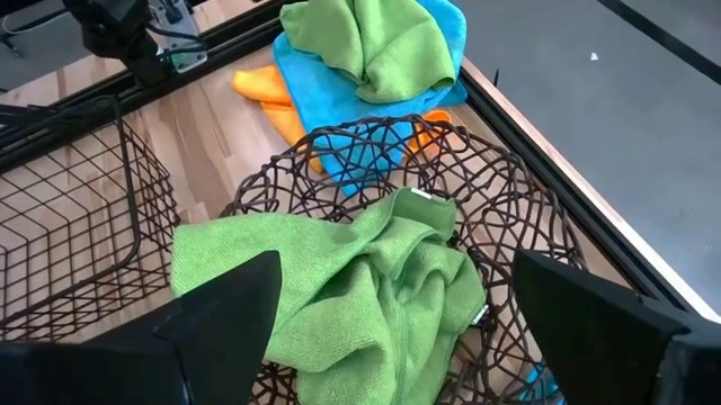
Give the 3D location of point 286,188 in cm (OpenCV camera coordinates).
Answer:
(-8.2, -1.6, 37.5)

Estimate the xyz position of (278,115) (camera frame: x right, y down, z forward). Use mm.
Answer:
(-121, -121, 500)

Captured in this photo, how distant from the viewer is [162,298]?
42.2cm

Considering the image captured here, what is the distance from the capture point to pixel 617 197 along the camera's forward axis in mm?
1290

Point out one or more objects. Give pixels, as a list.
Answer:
- round dark woven-wire bowl (506, 192)

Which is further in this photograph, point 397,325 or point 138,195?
point 138,195

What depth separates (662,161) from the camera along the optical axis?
132.8 cm

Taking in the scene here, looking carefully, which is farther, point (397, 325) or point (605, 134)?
point (605, 134)

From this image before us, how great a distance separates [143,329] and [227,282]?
0.83 inches

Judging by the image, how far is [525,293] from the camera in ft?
0.33

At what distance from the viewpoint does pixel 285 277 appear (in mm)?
296

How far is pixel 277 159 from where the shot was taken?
0.34 meters

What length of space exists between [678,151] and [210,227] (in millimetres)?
1660

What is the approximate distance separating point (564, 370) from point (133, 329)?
90 millimetres

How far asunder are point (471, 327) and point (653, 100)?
1.61m

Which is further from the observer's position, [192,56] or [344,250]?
[192,56]

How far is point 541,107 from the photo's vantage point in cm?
150.9

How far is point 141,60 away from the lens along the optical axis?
1.713ft
